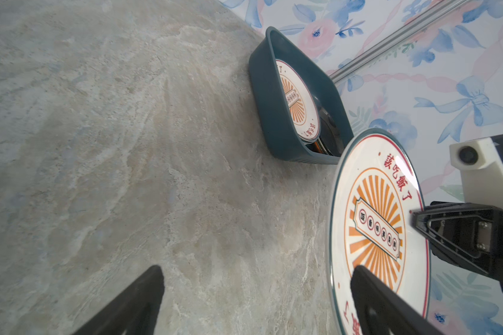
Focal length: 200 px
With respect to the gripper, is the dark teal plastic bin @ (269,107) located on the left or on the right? Right.
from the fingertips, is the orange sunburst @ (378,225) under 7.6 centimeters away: No.
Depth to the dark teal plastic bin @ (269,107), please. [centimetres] 34.6 centimeters.
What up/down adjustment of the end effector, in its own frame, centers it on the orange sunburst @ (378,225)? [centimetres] Down: 4.1 centimeters.
